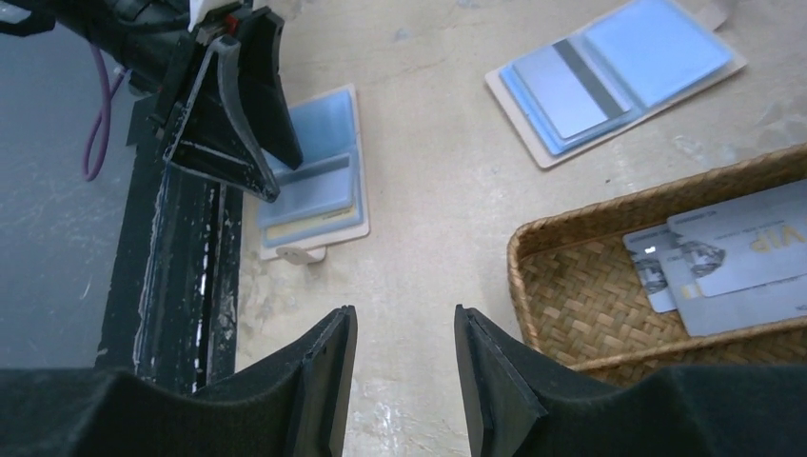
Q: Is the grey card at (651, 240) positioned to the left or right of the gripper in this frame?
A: right
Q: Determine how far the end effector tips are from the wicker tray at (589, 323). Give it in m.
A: 0.169 m
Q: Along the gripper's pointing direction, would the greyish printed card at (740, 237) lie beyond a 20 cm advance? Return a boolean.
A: false
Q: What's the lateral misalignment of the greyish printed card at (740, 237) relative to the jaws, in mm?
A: 205 mm right
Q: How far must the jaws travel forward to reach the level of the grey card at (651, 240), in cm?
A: 10.8 cm
